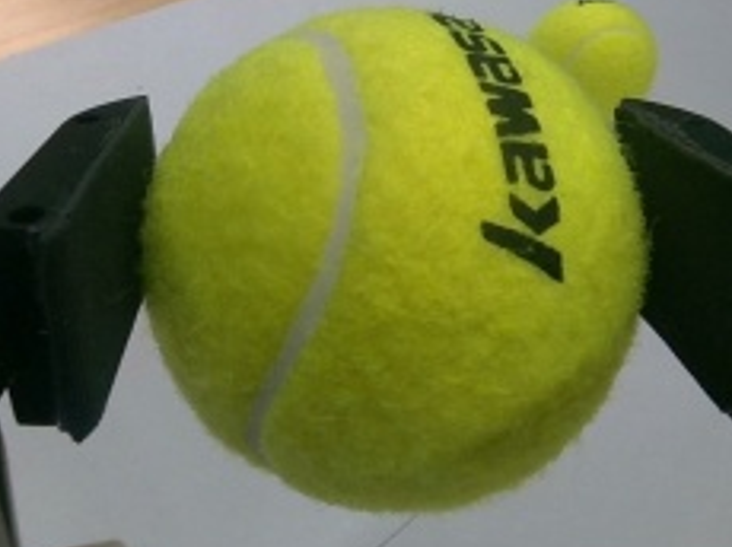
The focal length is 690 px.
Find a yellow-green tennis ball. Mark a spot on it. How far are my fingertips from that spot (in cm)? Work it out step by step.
Where the fingertips would meet: at (367, 176), depth ≈ 10.8 cm
Yellow-green tennis ball: at (396, 240), depth ≈ 6.0 cm
Forward = object depth - fingertip depth = 6.0 - 10.8 = -4.8 cm
Right of the fingertips ≈ 0.0 cm
Down from the fingertips ≈ 0.8 cm
Distance = √(forward² + right² + down²) = √((-4.8)² + 0.0² + 0.8²) = 4.9 cm
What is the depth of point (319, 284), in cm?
6.1
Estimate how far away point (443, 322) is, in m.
0.060
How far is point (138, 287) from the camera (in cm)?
9.1
